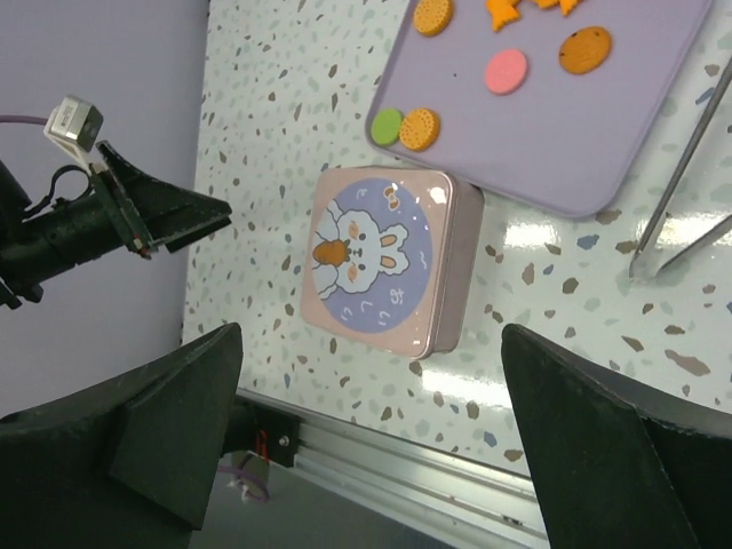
From the end effector fingertips to the tin near column 383, row 257 it is 12.4 inches.
